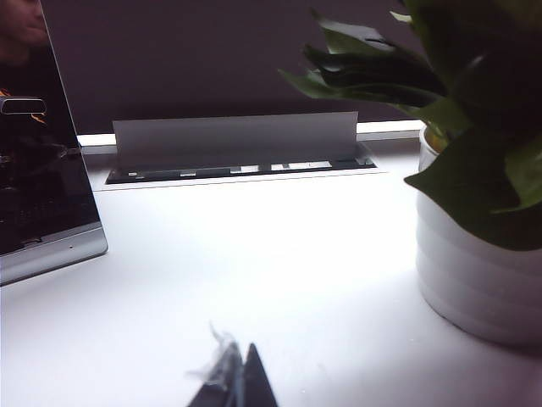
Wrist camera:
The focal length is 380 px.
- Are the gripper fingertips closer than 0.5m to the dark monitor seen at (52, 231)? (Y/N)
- Y
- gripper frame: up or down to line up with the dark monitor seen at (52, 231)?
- down
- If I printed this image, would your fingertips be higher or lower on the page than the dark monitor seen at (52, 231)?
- lower
